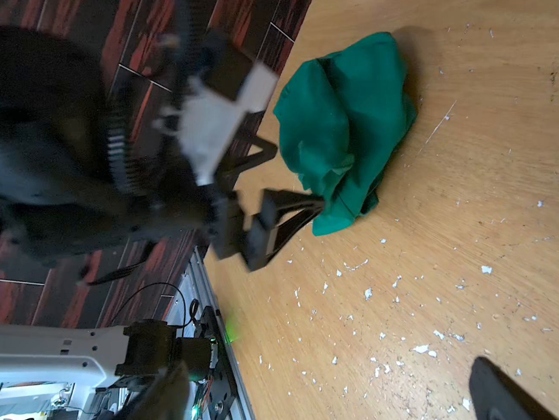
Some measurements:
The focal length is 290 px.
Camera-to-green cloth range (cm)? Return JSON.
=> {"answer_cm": 29}
